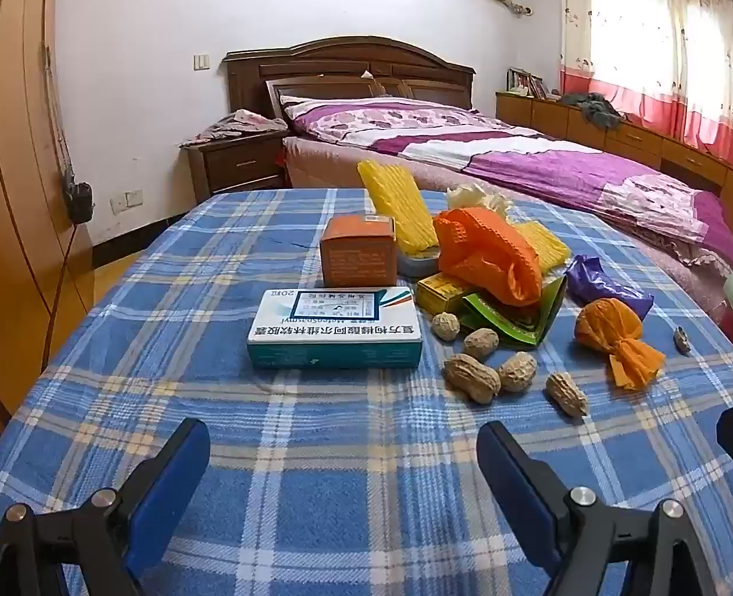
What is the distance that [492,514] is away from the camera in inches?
4.54

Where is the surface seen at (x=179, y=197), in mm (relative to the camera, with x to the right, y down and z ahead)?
(-1017, -572, 1721)

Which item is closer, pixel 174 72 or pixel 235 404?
pixel 235 404

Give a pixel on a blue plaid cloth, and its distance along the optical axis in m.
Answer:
(338, 463), 0.137 m

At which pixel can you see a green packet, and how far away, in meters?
(512, 324), 0.212 meters

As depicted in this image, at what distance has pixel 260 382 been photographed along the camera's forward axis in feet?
0.57

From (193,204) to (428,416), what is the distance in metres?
2.00

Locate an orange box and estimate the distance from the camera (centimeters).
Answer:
[358, 251], 20.7 centimeters

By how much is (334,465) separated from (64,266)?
3.718 ft

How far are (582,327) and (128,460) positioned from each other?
0.849 ft

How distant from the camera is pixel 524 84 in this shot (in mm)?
2913

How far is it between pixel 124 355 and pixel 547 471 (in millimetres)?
230

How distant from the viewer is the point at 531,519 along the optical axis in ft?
0.22

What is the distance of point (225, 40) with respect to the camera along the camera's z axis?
1469 mm

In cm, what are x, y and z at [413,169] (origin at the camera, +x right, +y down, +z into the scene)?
(15.7, -42.2, 111.4)

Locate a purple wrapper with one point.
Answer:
(605, 283)

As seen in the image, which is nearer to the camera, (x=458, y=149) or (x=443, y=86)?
(x=458, y=149)

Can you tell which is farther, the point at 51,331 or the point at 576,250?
the point at 51,331

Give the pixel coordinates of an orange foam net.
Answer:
(489,257)

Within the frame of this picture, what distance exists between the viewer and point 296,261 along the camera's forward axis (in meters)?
0.29

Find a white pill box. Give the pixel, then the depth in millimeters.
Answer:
[335,327], 184 millimeters

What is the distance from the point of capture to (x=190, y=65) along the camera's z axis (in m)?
1.42

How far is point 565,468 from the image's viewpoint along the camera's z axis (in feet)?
0.43
